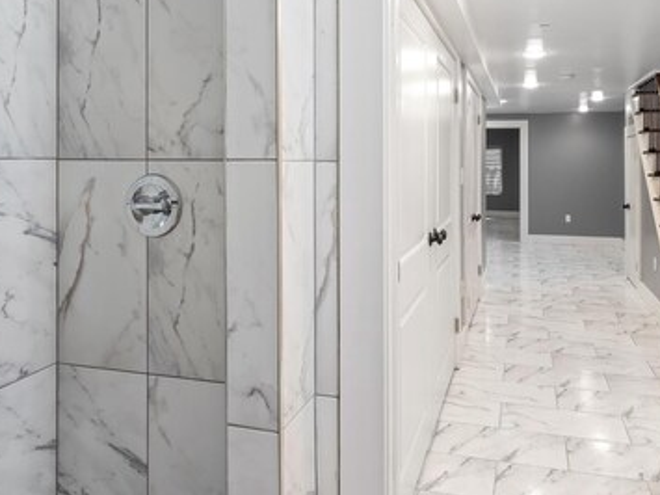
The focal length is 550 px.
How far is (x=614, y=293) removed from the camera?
5259 millimetres

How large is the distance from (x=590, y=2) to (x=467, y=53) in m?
0.97

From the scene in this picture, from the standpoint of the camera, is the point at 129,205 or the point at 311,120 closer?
the point at 311,120

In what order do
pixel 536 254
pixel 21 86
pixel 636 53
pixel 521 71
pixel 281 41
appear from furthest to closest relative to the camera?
pixel 536 254 > pixel 521 71 > pixel 636 53 > pixel 21 86 > pixel 281 41

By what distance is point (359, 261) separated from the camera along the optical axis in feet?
4.67

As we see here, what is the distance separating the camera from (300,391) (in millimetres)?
1424

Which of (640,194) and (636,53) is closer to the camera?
(636,53)

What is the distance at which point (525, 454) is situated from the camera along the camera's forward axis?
250 cm

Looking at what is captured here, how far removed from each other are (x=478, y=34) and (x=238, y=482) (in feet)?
9.73

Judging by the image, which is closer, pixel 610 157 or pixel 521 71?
pixel 521 71

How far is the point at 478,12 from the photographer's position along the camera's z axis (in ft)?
9.35

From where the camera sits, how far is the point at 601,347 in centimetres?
378

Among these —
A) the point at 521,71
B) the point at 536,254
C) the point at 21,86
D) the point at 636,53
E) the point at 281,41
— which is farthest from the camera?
the point at 536,254

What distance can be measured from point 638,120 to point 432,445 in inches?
157

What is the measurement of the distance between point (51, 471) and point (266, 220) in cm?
113

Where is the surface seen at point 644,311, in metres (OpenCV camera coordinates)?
(2.73, 0.55, 4.59)

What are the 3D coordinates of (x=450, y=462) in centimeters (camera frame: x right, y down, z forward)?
(54, 93, 249)

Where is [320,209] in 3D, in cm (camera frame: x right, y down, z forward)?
(-2, -10, 143)

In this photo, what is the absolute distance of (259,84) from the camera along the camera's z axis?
125cm

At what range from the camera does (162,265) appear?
165 centimetres

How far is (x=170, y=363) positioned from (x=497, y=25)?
8.62 ft

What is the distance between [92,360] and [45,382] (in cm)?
15

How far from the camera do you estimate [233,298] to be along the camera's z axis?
52.8 inches
